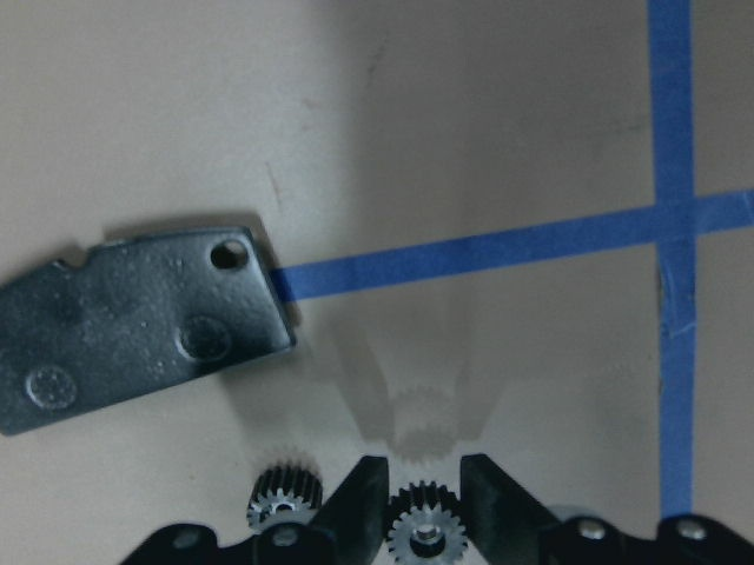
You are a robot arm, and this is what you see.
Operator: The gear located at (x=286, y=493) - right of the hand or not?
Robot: no
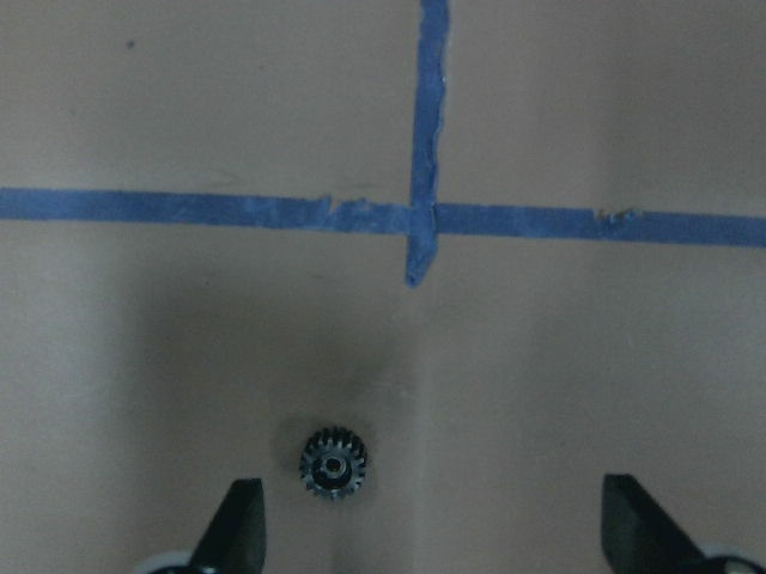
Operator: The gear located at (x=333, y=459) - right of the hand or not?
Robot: no
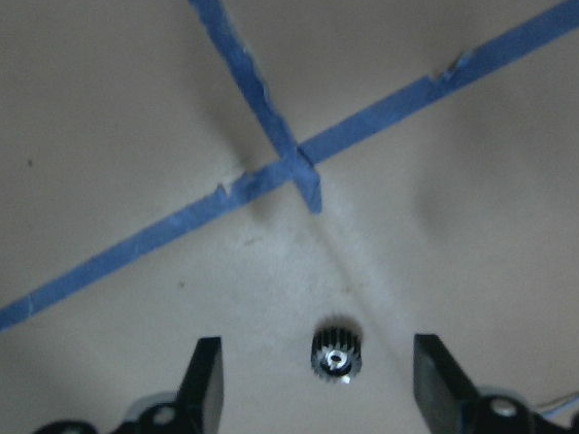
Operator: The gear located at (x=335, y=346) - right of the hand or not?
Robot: yes
